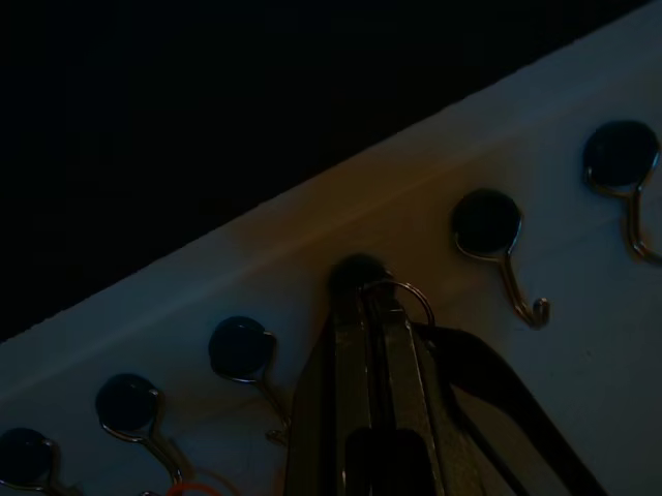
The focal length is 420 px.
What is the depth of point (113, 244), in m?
0.129
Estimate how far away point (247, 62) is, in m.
0.123
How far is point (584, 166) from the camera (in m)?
0.121
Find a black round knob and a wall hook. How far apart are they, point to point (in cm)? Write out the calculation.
Black round knob: pixel (125, 405), depth: about 13.4 cm
Wall hook: pixel (486, 222), depth: about 12.3 cm
Offset across the image: about 12.6 cm
Depth offset = 13.4 - 12.3 = 1.1 cm
Straight-line distance = sqrt(offset across the image^2 + depth offset^2) = sqrt(12.6^2 + 1.1^2) = 12.6 cm
